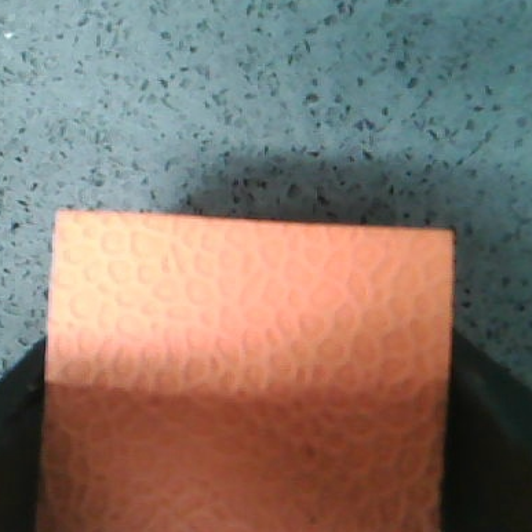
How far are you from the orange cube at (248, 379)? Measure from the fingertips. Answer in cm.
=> 2.7 centimeters
